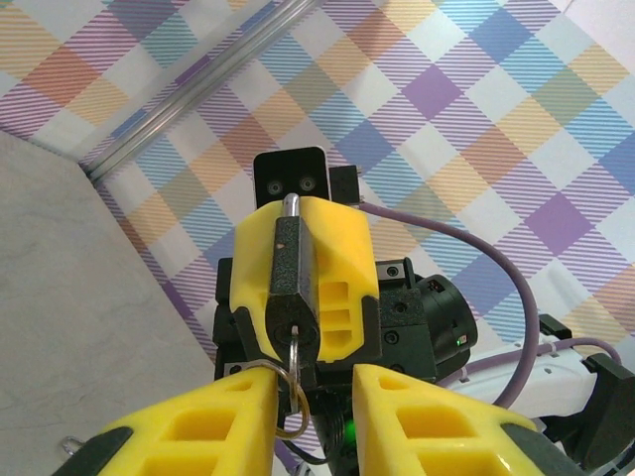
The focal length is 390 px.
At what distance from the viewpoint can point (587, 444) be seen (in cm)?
34.1

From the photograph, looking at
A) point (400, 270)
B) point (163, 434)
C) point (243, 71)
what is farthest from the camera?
point (243, 71)

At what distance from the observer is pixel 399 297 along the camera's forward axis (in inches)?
7.42

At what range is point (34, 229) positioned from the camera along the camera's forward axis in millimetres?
509

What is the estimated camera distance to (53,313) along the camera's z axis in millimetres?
432

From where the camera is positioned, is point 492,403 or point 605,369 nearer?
point 492,403

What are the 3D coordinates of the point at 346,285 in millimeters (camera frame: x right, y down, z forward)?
(12, 15, 130)

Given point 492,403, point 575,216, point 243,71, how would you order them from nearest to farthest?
point 492,403 → point 575,216 → point 243,71

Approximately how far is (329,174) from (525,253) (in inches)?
25.07

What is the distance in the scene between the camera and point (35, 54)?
0.580 metres

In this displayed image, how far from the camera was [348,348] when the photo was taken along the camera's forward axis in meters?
0.144

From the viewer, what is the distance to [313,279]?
0.350 feet

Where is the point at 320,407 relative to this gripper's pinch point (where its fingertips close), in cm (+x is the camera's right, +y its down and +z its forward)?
(0.4, 5.9, 12.6)

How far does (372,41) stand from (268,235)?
82.4 centimetres

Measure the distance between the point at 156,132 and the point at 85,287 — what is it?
44.1 centimetres

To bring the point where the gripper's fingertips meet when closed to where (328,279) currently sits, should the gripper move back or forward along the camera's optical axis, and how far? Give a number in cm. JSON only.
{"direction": "forward", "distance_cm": 3.3}

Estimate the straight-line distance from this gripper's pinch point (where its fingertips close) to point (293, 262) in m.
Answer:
0.030

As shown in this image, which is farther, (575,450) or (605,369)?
(575,450)

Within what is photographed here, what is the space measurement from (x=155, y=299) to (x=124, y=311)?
0.106m

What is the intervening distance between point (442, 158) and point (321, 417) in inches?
25.18

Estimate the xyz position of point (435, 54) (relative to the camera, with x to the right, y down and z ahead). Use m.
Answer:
(0.253, -0.381, 0.796)

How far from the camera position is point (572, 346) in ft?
1.185

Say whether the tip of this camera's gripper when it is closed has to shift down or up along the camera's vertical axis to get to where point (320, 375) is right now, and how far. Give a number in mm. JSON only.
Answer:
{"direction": "down", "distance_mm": 23}

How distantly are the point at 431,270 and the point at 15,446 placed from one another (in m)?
0.644

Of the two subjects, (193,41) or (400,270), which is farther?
(193,41)

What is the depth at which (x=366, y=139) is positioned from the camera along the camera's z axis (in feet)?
2.606

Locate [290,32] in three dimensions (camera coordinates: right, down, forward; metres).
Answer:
(-0.048, -0.455, 0.851)
